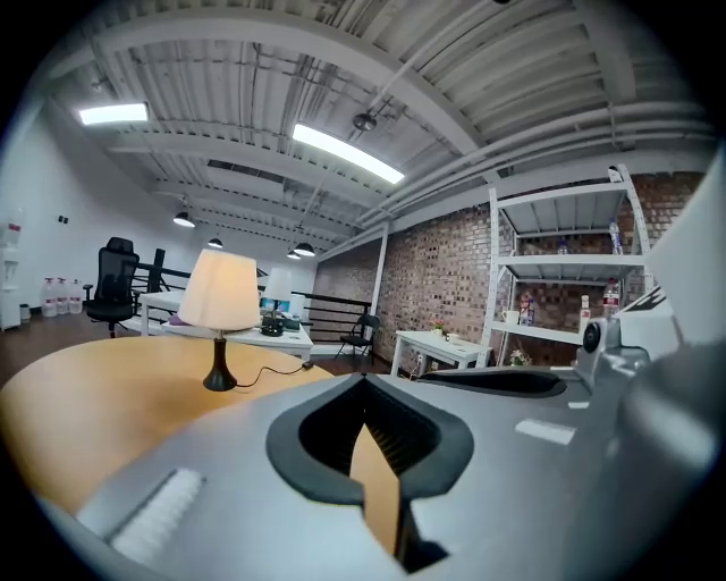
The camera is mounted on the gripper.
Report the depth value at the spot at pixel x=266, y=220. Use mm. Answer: ~4533 mm
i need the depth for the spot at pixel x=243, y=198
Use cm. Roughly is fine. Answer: ~327 cm
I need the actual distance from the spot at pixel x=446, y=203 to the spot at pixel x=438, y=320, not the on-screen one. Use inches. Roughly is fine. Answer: ~64 in
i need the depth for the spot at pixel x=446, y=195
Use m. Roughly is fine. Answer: ~2.13 m
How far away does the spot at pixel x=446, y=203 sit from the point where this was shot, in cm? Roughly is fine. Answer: ~213 cm
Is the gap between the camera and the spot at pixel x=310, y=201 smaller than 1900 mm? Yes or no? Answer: No
